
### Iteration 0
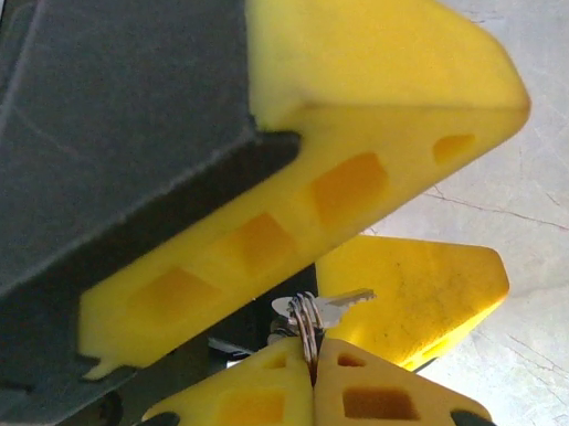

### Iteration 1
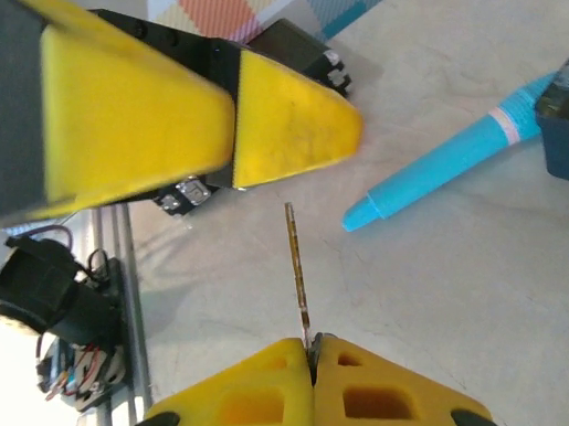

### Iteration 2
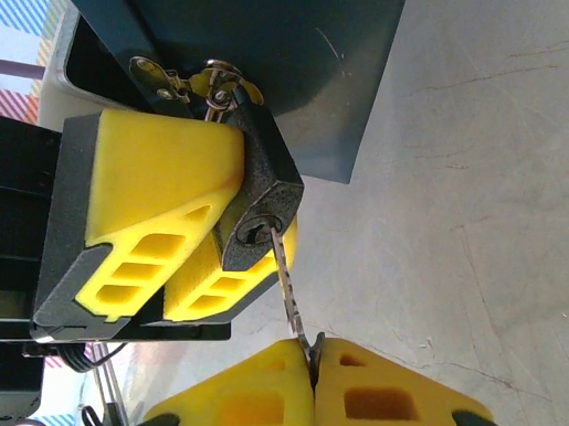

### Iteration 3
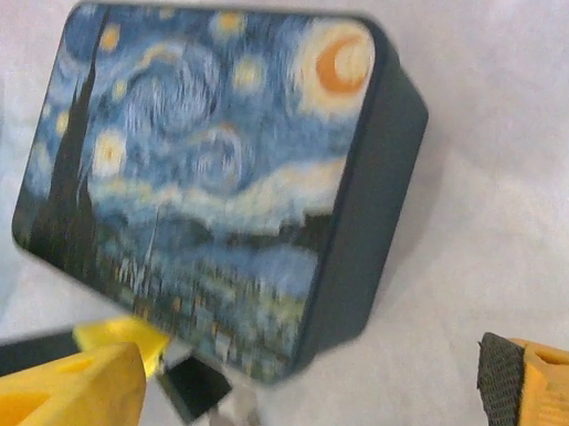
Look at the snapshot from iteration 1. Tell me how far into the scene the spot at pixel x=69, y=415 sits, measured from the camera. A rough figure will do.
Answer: 484 mm
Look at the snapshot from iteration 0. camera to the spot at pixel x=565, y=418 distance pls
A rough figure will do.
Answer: 156 mm
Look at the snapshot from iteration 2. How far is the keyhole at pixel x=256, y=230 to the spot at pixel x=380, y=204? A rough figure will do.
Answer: 115 mm
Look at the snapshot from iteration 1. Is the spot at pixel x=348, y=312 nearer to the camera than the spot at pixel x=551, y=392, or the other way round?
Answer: the spot at pixel x=551, y=392
